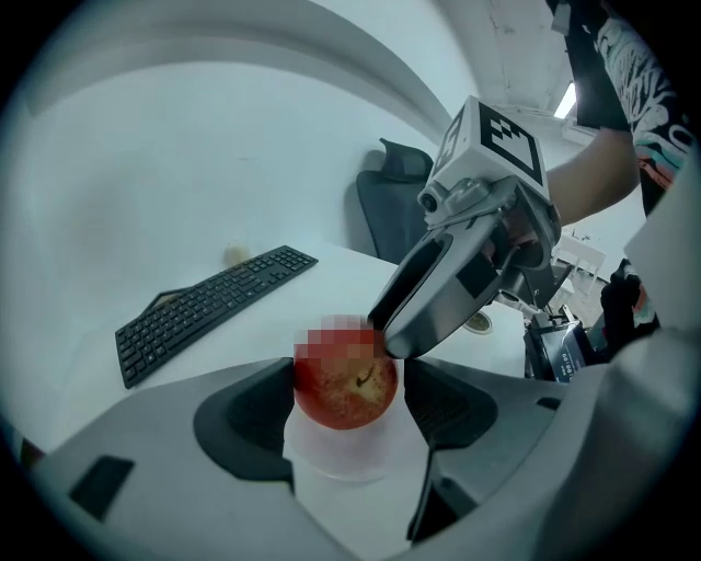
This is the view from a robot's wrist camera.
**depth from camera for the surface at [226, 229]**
36.3cm

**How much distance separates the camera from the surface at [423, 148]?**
85.6cm

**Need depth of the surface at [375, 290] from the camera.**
34.2cm

